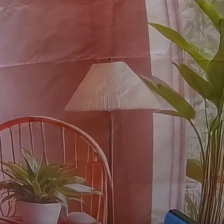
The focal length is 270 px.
What's the z-distance of the surface at <103, 214> from the camera? Roughly is fine. Answer in a sentence.
=> The distance from the camera to the surface at <103, 214> is 0.74 m.
Report the depth value at the surface at <182, 50>. Roughly is fine. Answer in a sentence.
=> The surface at <182, 50> appears at a camera distance of 0.66 m.
Work out how far the surface at <145, 172> is from the camera's viewpoint. Roughly is fine. Tell me briefly.
=> The camera depth at the surface at <145, 172> is 0.71 m.
Please determine how far apart the surface at <103, 214> and the surface at <177, 55> are. Roughly is fine. Answer in a sentence.
=> The surface at <103, 214> and the surface at <177, 55> are 0.49 m apart.
Depth to the surface at <86, 201>, please. Roughly is fine. Answer in a sentence.
=> Relative to the camera, the surface at <86, 201> sits at a depth of 0.73 m.
